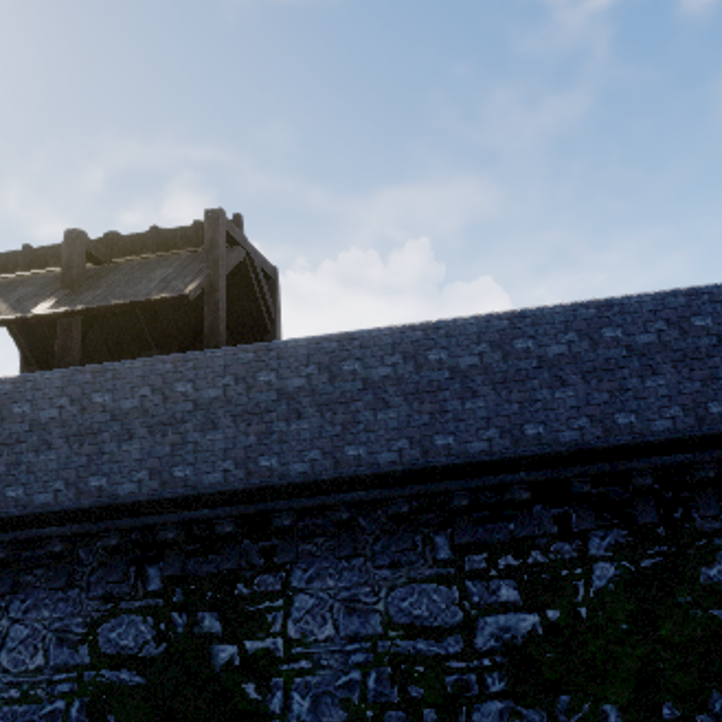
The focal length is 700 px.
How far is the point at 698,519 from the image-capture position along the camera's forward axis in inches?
412

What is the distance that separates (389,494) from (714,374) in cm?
569

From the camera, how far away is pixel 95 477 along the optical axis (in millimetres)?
13077

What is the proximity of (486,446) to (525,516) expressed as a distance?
52.3 inches

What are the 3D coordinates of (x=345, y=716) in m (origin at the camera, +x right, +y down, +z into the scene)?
(-0.20, 5.67, 11.19)

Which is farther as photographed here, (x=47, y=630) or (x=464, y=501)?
(x=47, y=630)

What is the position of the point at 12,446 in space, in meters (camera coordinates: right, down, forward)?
(-5.94, 1.55, 13.70)

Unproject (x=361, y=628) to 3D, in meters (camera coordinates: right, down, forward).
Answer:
(0.05, 4.40, 11.52)

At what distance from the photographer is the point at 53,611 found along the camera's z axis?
13.1 meters

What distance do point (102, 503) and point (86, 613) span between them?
6.31ft

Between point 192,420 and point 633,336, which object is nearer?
point 633,336

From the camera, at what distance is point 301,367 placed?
12640mm

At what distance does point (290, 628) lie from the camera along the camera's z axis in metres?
11.9

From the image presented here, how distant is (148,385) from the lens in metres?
13.3

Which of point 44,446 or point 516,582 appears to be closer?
point 516,582

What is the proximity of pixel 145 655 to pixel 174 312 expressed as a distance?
25.8 ft

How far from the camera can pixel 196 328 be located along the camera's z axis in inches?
688

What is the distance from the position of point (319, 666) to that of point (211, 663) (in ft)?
5.98

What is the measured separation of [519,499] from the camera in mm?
11044

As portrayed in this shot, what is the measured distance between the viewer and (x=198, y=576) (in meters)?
12.6

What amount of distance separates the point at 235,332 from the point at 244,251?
7.15 ft

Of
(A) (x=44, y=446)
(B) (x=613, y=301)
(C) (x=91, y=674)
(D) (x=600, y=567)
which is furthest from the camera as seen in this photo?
(A) (x=44, y=446)

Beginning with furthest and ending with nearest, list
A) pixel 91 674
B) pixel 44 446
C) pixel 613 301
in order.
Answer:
pixel 44 446 → pixel 91 674 → pixel 613 301
